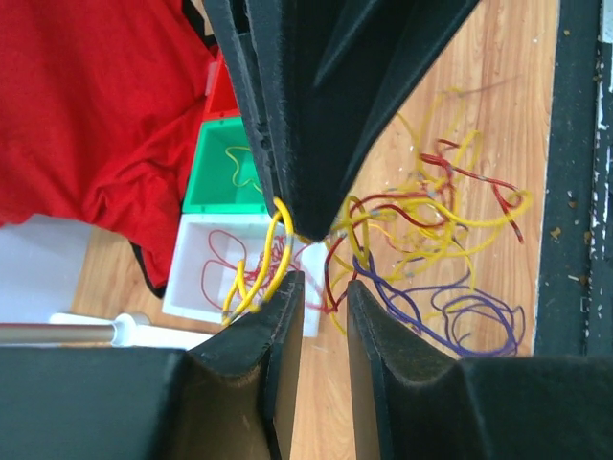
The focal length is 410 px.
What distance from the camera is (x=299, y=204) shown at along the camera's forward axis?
97 mm

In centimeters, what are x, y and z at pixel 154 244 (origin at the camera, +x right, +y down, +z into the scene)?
(-21.1, 2.1, 58.5)

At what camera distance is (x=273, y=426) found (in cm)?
8.2

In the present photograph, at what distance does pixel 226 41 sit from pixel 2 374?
0.247 ft

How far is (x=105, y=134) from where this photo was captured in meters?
0.62

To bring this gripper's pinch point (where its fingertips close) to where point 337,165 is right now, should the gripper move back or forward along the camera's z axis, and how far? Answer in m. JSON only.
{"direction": "back", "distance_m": 0.050}

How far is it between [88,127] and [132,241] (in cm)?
17.5

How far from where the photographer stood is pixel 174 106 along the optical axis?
61.2cm

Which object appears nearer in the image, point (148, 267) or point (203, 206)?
point (203, 206)

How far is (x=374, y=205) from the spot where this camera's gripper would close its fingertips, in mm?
327

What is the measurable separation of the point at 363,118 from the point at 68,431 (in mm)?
87

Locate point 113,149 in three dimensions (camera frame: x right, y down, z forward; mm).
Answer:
(-291, -121, 638)

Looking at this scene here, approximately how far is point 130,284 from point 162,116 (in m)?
0.26

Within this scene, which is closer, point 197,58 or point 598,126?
point 598,126

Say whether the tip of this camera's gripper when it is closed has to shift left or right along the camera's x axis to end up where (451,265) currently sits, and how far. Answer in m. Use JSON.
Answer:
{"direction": "right", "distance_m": 0.138}

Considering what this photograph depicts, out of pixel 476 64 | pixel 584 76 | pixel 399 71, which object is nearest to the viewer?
pixel 399 71

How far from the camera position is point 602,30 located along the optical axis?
0.39 metres

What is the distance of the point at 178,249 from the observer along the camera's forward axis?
1.633 feet

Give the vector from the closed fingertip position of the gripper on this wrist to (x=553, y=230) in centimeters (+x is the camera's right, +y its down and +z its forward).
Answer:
(22.4, -2.0, 22.4)

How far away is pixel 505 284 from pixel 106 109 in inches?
22.15

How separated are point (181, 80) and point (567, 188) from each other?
504mm

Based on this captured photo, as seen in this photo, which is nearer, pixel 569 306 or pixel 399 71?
pixel 399 71

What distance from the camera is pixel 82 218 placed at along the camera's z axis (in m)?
0.64

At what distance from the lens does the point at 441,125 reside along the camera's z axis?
44.7 cm

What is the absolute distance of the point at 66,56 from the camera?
1.736 ft

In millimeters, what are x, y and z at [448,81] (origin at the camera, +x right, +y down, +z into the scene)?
(159, -165, 455)

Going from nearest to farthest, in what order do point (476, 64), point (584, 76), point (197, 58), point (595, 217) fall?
point (595, 217) → point (584, 76) → point (476, 64) → point (197, 58)
